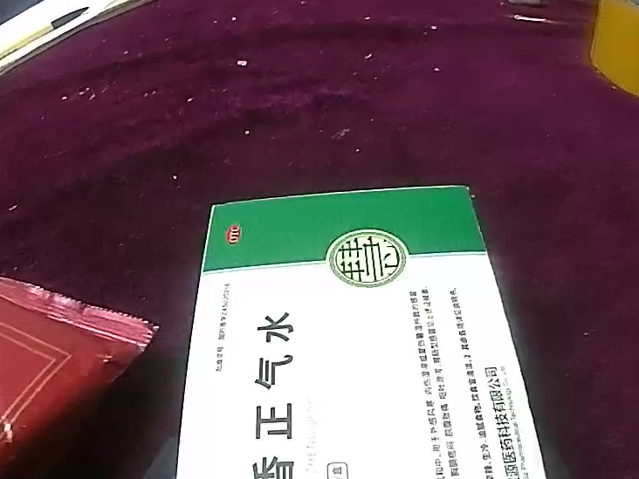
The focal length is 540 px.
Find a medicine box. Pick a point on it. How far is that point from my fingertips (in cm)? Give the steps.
Where the fingertips would meet: at (360, 449), depth ≈ 12.9 cm
Medicine box: at (364, 390), depth ≈ 10.3 cm
Ahead = object depth - fingertip depth = 10.3 - 12.9 = -2.6 cm
Right of the fingertips ≈ 0.0 cm
Down from the fingertips ≈ -1.9 cm
Straight-line distance = √(ahead² + right² + down²) = √((-2.6)² + 0.0² + (-1.9)²) = 3.2 cm
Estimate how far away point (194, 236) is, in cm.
20.8
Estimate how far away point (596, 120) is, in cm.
25.0
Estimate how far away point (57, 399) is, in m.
0.126
